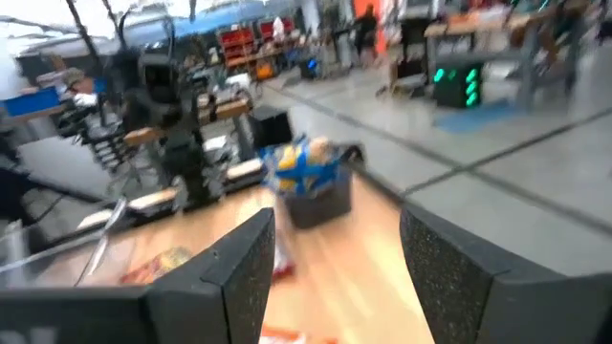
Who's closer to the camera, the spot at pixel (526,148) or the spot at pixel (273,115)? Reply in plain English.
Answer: Of the spot at pixel (526,148) and the spot at pixel (273,115), nearest the camera position is the spot at pixel (526,148).
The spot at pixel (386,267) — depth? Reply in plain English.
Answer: Measured from the camera, the spot at pixel (386,267) is 45 cm away.
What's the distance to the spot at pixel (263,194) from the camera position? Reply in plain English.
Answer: The spot at pixel (263,194) appears at a camera distance of 76 cm.
